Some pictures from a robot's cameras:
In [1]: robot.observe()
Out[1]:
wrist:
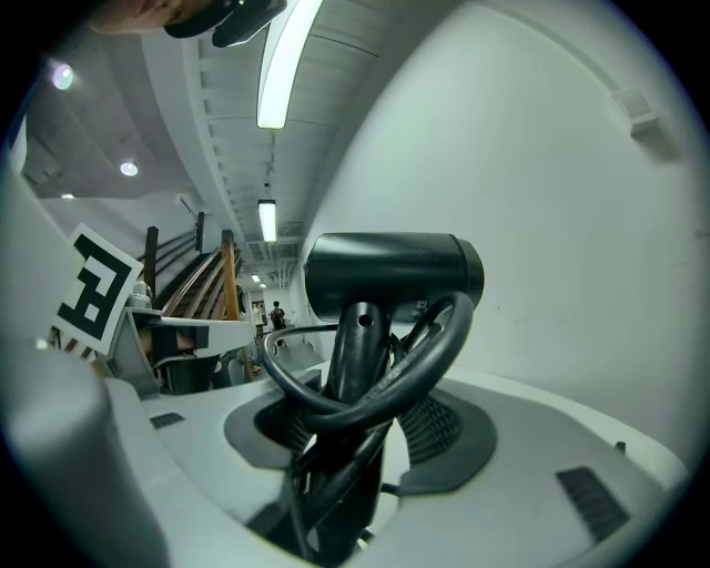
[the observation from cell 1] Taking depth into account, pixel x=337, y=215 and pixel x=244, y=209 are 6.0 ft apart.
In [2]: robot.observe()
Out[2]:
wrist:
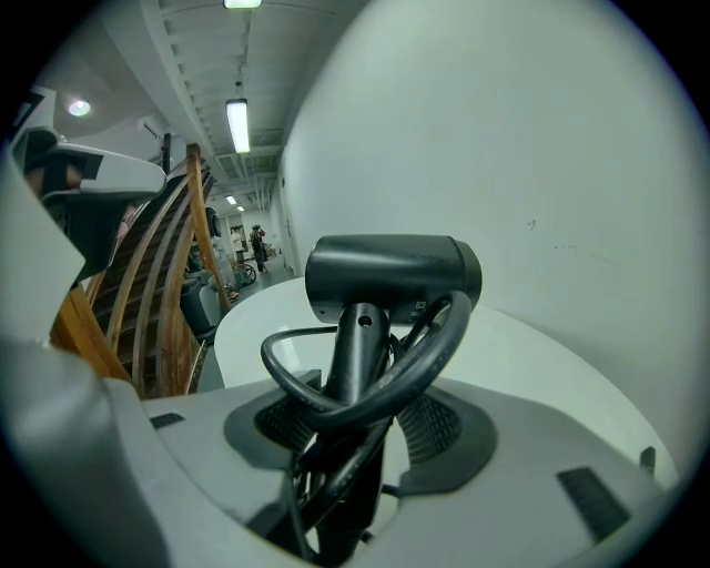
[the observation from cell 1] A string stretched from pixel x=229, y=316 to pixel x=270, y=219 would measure 5.1 ft.
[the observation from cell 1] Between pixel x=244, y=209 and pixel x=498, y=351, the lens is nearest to pixel x=498, y=351.
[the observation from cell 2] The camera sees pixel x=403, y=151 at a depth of 1.5 ft.
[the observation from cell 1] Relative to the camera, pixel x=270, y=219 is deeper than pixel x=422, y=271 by 6.4 ft.
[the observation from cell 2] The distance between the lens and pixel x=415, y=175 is 1.5 ft.
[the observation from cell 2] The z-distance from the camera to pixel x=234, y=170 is 8.8 ft.
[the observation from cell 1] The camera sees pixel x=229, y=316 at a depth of 6.9 ft.
